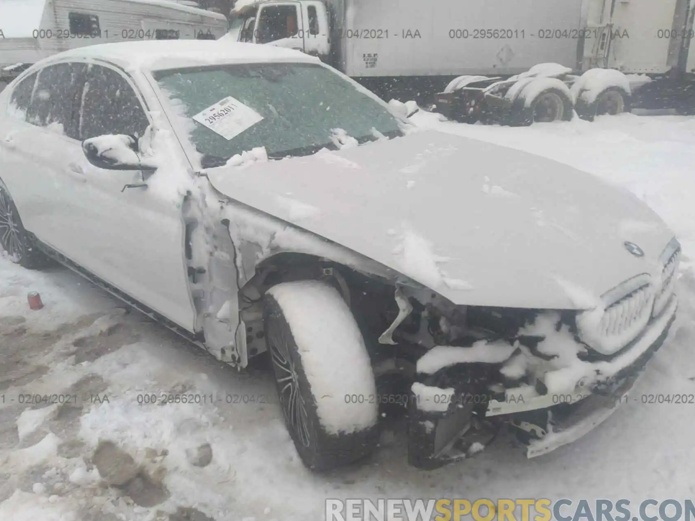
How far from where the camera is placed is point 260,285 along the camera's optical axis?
8.24 feet

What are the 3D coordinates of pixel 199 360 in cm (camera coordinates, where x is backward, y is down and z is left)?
(-321, 57, 84)

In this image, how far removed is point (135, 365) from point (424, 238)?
1.96m

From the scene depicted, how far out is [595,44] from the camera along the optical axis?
1115 cm

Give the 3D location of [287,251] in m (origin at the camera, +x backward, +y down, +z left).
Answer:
(-2.24, -0.04, 0.24)

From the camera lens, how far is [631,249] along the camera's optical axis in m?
2.29

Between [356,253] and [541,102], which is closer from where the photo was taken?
[356,253]

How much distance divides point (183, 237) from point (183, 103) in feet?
2.46

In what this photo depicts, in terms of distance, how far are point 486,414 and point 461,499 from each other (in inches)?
19.7

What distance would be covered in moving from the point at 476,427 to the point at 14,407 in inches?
91.0

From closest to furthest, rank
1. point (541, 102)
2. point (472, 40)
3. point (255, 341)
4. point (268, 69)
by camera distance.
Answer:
point (255, 341) < point (268, 69) < point (541, 102) < point (472, 40)

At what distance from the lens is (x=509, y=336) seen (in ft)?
6.72

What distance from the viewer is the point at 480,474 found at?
236 cm

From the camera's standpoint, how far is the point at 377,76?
37.9 feet

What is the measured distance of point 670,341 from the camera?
2.89 meters

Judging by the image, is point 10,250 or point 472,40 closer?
point 10,250

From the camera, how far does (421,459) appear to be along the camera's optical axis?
6.63 ft

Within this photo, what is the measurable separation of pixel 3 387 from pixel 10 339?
1.85ft

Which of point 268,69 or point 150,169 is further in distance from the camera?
point 268,69

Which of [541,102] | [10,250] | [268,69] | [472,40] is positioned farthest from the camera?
[472,40]

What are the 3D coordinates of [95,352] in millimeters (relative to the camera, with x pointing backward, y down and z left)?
(-3325, 542, 1487)

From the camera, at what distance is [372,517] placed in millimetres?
2206

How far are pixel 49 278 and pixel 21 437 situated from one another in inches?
78.8
